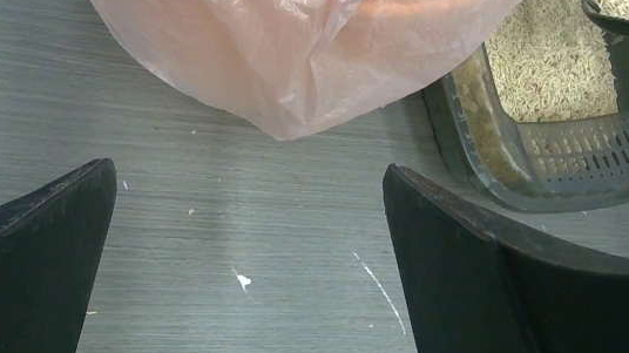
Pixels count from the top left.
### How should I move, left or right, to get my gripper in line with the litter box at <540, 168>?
Right, that's it.

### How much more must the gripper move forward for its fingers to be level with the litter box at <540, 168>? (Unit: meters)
Approximately 0.110 meters.

